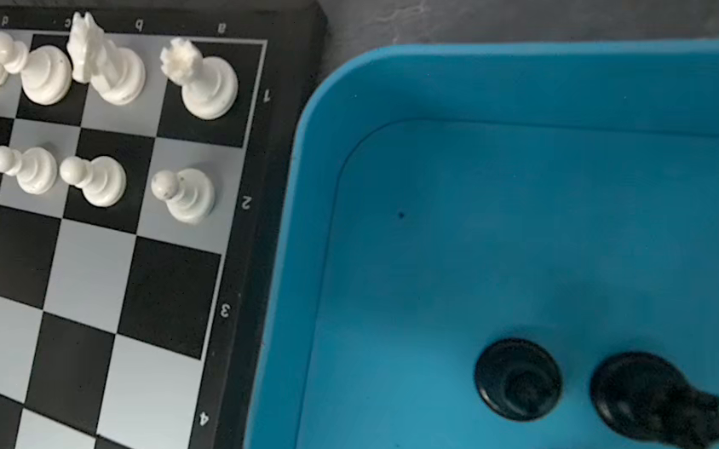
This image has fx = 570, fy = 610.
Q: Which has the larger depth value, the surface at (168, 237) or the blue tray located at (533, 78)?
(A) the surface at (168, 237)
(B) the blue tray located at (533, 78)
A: A
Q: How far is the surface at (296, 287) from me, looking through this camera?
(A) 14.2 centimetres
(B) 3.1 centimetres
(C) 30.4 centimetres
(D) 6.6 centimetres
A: A
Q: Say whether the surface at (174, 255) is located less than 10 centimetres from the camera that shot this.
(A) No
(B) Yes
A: A
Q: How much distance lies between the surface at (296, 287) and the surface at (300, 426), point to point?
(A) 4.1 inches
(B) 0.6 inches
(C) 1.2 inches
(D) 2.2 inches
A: D
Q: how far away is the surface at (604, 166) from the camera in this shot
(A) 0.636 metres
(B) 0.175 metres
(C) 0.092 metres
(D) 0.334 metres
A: B
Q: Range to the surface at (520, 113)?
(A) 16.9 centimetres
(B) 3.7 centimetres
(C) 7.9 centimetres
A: A
